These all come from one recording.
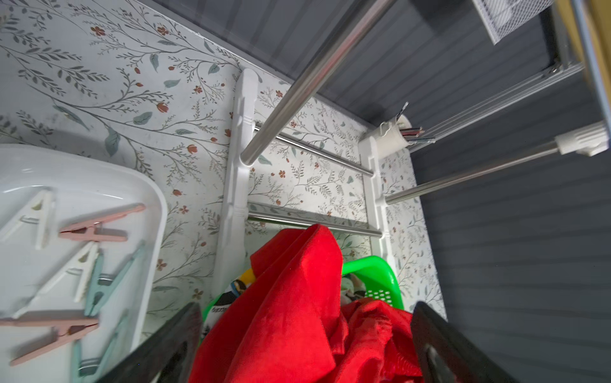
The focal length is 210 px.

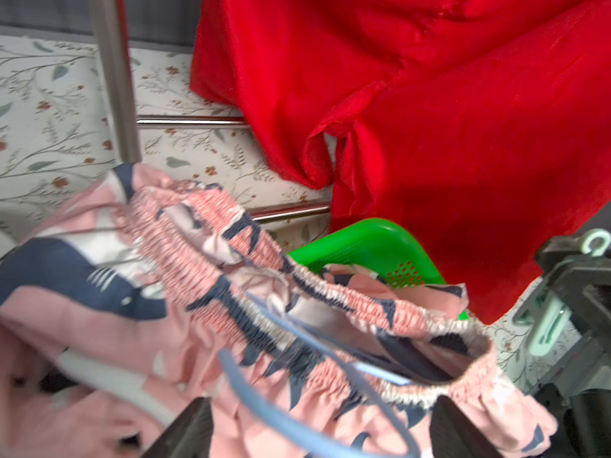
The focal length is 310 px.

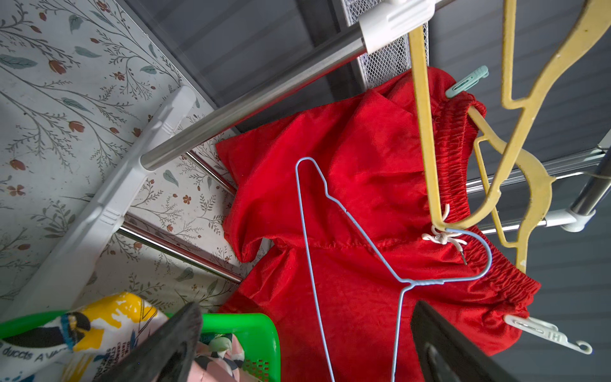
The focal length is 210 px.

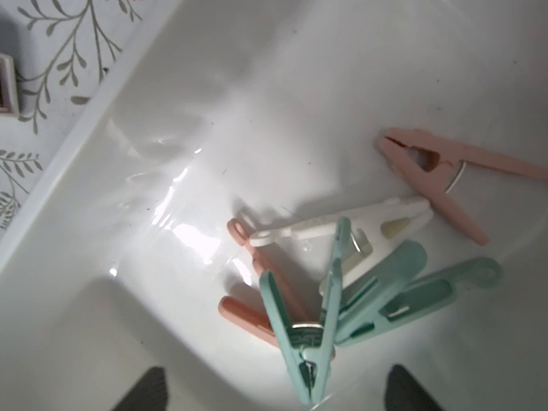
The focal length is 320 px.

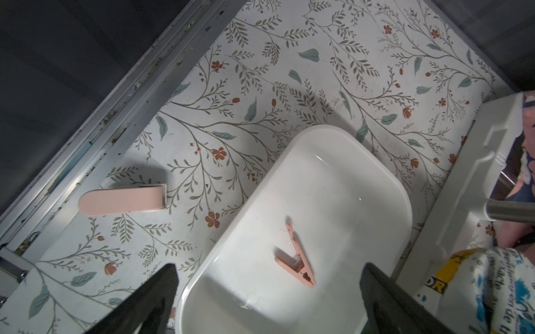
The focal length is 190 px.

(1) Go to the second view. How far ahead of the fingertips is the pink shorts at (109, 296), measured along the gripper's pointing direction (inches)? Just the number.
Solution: 3
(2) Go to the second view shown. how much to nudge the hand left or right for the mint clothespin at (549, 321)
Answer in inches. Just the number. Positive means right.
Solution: 5
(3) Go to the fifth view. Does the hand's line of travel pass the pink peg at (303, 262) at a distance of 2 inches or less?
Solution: no
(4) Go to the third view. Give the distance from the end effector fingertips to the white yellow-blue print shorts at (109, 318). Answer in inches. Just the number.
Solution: 7
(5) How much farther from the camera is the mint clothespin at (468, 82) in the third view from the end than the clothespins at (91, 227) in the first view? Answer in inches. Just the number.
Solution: 3
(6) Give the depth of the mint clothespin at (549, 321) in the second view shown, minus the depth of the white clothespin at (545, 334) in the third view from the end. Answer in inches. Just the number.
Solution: -4
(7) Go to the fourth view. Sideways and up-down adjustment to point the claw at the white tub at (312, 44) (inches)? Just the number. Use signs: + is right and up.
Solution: 1, 3
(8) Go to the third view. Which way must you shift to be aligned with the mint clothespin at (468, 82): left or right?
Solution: right
